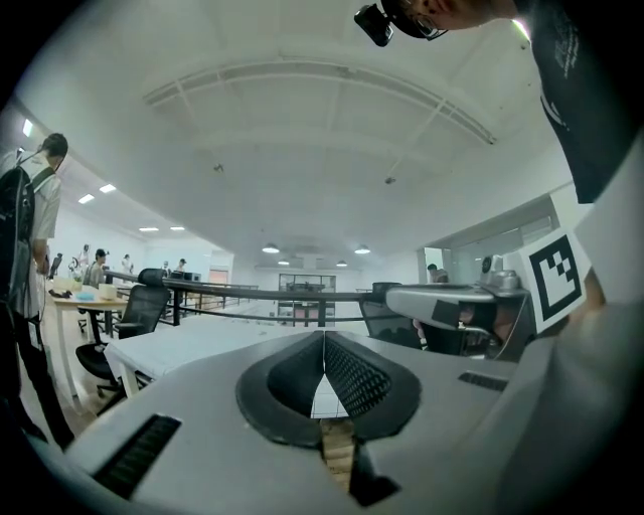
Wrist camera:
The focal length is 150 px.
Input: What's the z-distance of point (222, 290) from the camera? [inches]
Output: Somewhere near 46 inches.
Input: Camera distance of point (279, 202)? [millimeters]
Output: Maybe 4122 millimeters.
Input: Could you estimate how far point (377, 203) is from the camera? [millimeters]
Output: I'd say 4166 millimeters.
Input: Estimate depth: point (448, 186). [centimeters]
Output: I'd say 291 centimeters.
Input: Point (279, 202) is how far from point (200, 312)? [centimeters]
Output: About 365 centimeters.
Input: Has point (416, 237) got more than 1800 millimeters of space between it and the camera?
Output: Yes
